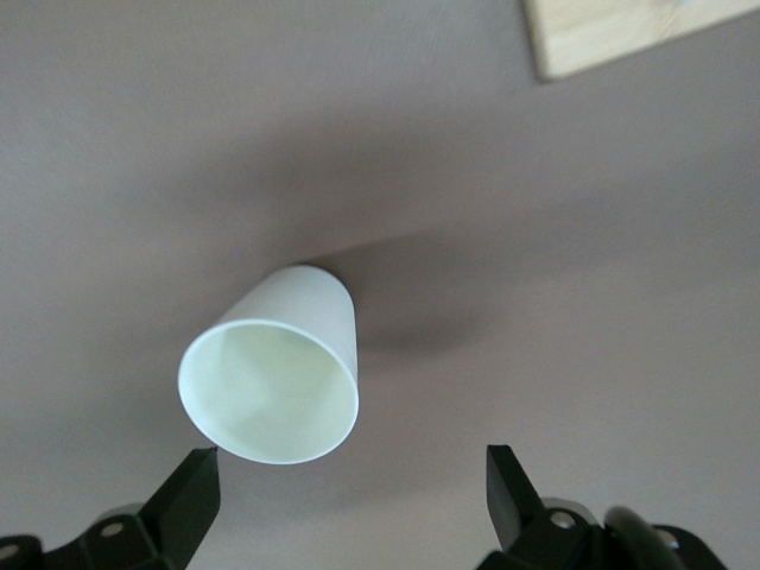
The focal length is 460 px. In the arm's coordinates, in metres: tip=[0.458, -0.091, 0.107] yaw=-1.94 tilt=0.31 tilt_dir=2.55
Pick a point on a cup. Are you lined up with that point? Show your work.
Cup: pixel (267, 380)
Where the gripper would land: (375, 308)
Gap right in the image ~ -0.054 m
Gap up in the image ~ -0.020 m
Image right, in the arm's axes = (cos(yaw), sin(yaw)) = (cos(-1.94), sin(-1.94)) = (-0.361, -0.933)
Image up, in the arm's axes = (-sin(yaw), cos(yaw)) = (0.933, -0.361)
Move = gap right * image right + gap up * image up = -0.054 * (-0.361, -0.933) + (-0.020) * (0.933, -0.361) = (0.001, 0.058) m
Target = tip + move = (0.458, -0.091) + (0.001, 0.058) = (0.459, -0.033) m
Length of the move = sqrt(0.001**2 + 0.058**2) = 0.058 m
Lined up (within 0.02 m)? 0.058 >= 0.02, so no
